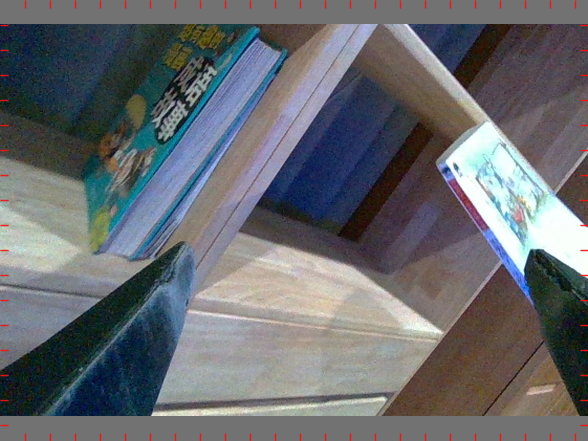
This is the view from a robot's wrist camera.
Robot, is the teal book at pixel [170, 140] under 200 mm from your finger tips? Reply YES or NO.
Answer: NO
